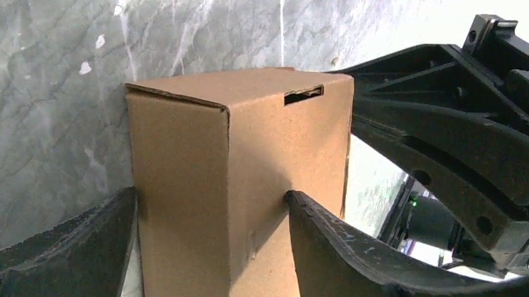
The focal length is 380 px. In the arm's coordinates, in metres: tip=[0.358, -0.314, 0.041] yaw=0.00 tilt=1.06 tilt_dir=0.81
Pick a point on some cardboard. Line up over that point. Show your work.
Cardboard: at (241, 132)
Going straight down, the gripper lands at: (210, 196)
Gap right in the image ~ -0.014 m (measured parallel to the ground, though from here the point appears right of the landing spot)
Gap up in the image ~ 0.030 m
Image right, in the arm's axes = (cos(yaw), sin(yaw)) = (cos(0.00), sin(0.00)) = (1.000, 0.000)
Image up, in the arm's axes = (-sin(yaw), cos(yaw)) = (0.000, 1.000)
Move = gap right * image right + gap up * image up = -0.014 * (1.000, 0.000) + 0.030 * (0.000, 1.000) = (-0.014, 0.030) m
New position = tip + move = (0.358, -0.314) + (-0.014, 0.030) = (0.344, -0.284) m
Length of the move = sqrt((-0.014)**2 + 0.030**2) = 0.033 m
Lined up before the move (within 0.02 m)? 0.033 >= 0.02, so no
